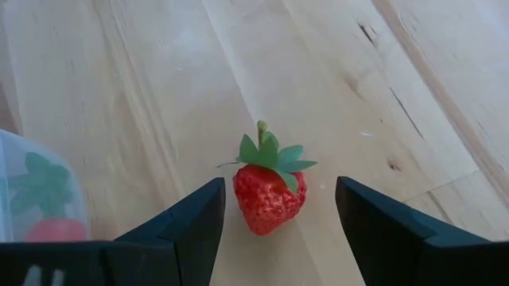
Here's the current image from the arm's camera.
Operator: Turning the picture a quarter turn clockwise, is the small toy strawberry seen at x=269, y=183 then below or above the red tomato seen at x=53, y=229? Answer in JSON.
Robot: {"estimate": "below"}
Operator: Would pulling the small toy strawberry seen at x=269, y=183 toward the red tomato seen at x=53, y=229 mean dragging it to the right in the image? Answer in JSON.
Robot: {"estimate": "no"}
